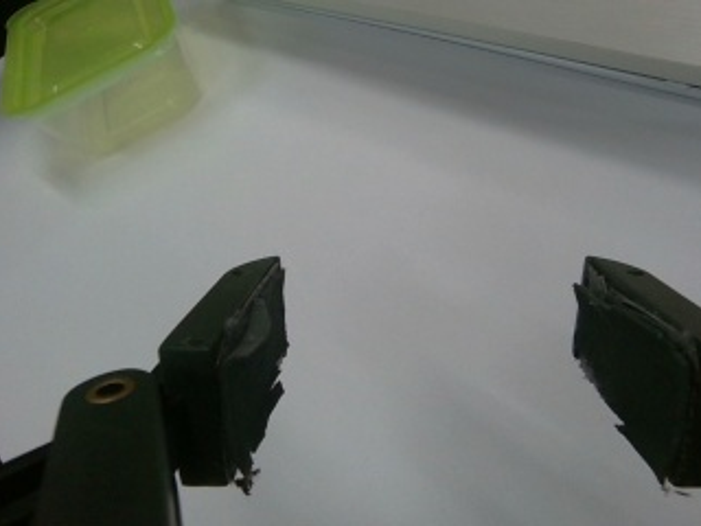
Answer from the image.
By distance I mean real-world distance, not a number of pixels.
distance from pixel x=141, y=126 to pixel x=25, y=323 - 0.140 metres
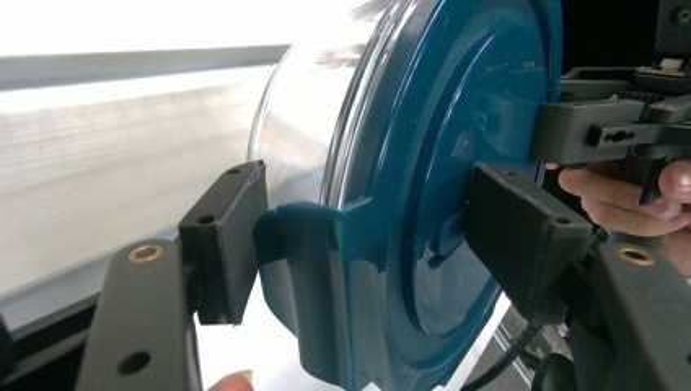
distance from pixel x=82, y=62 to pixel x=471, y=238 - 0.371 metres
